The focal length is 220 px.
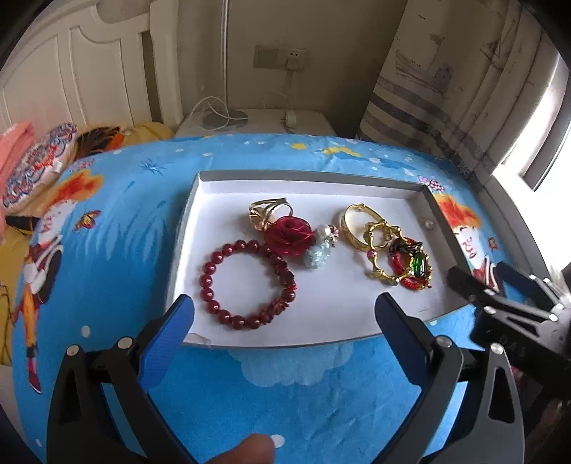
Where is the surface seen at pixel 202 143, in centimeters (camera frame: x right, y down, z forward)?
(-12.1, -13.5, 29.0)

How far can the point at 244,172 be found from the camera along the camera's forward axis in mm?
223

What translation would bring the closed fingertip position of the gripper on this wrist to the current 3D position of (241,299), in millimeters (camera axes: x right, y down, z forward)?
(-35, 18, 41)

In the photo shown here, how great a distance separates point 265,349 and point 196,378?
61 millimetres

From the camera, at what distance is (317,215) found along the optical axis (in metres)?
0.235

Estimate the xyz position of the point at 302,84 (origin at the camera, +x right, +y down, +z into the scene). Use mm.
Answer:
(63, -537, 654)

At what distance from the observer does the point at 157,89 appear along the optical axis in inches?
20.67

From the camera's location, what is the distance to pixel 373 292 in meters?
0.188

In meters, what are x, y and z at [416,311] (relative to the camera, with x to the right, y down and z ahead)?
(0.130, 0.075, 0.179)

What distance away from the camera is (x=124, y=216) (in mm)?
204

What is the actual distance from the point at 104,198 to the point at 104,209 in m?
0.021

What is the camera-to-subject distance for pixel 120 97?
50.7 centimetres

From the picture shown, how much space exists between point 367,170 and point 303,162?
0.326 ft

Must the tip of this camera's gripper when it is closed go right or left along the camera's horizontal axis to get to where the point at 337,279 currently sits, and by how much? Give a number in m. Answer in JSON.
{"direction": "right", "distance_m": 0.048}

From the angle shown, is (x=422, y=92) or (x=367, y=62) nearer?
(x=422, y=92)

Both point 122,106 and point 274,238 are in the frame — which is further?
point 122,106

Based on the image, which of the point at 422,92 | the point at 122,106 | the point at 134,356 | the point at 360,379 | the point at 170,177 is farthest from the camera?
the point at 122,106

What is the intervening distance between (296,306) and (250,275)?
0.155 feet

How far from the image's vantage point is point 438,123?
0.431 m

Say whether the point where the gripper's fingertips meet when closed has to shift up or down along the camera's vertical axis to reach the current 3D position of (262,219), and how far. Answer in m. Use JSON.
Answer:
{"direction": "up", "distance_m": 0.049}

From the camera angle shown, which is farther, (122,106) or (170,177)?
(122,106)

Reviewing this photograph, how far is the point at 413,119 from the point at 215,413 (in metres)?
0.675

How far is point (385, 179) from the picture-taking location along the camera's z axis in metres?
0.245

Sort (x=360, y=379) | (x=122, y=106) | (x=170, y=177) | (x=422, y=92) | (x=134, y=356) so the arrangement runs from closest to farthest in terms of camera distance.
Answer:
(x=134, y=356) < (x=360, y=379) < (x=170, y=177) < (x=422, y=92) < (x=122, y=106)

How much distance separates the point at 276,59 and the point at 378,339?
2.625ft

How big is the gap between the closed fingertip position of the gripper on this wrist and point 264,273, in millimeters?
60

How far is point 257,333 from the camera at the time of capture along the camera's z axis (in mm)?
157
